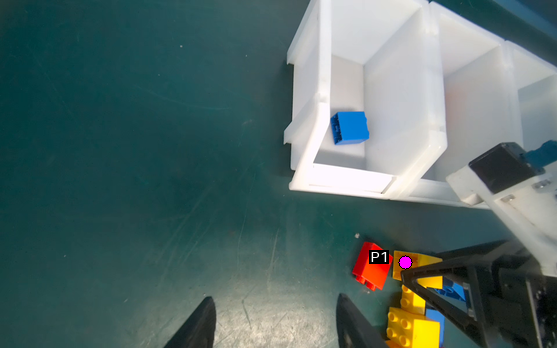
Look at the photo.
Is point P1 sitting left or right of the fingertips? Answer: Right
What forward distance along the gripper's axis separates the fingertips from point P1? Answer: Approx. 10.3 centimeters
